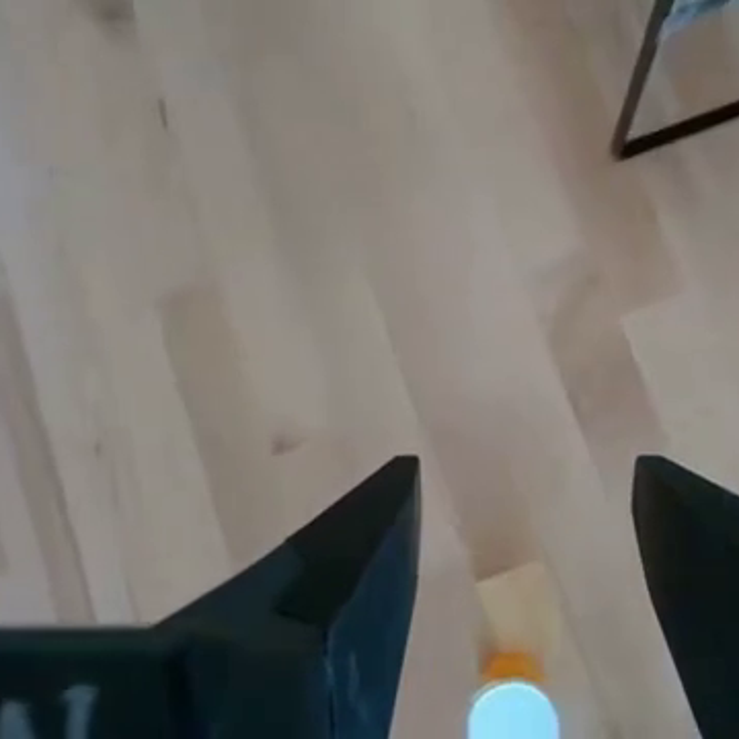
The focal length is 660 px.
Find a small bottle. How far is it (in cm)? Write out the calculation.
Position in the image: (514, 711)
Opposite edges: (477, 695), (547, 695)
Apparent size = 547 - 477 = 70 px
Actual size: about 3.6 cm
Distance = focal length * actual size / apparent size = 660 * 3.6 / 70 = 33.9 cm
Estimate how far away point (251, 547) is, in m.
0.424
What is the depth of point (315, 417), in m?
0.431
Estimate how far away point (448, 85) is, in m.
0.456
